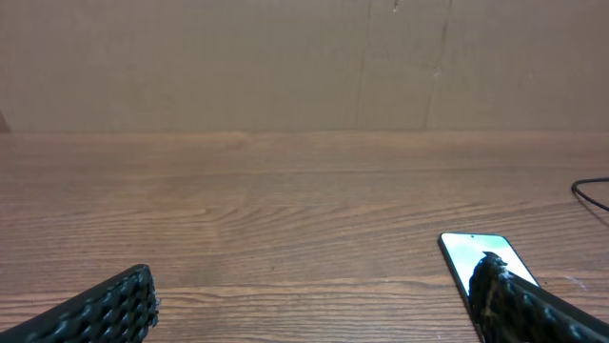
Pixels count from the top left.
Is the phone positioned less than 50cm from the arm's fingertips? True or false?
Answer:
true
